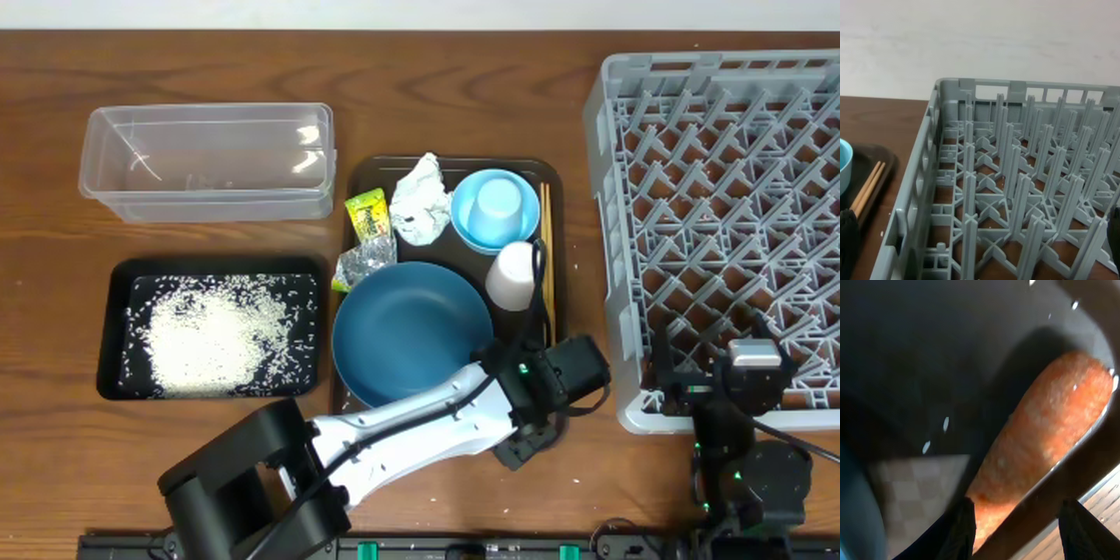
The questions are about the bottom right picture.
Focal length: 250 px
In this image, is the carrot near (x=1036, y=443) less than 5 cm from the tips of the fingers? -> Yep
